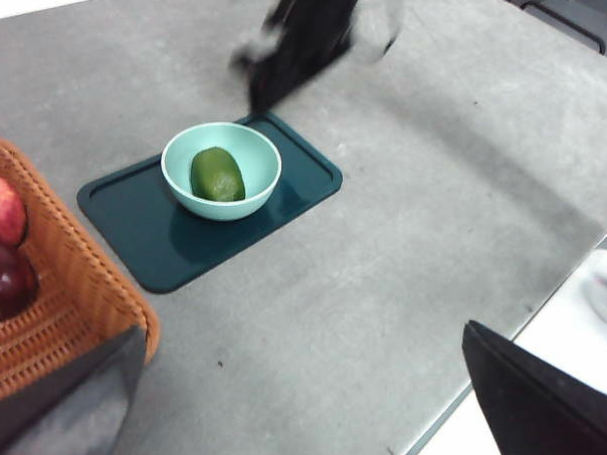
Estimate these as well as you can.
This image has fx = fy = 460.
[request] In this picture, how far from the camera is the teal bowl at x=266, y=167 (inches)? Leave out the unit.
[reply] 19.7
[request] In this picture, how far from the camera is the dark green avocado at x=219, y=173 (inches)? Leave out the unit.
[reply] 18.4
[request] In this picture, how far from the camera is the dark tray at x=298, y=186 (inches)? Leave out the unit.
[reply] 21.3
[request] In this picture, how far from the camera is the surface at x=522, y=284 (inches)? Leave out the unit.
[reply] 19.5
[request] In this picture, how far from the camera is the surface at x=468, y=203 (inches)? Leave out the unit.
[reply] 22.1
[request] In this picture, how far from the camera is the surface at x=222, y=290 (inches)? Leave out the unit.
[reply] 17.4
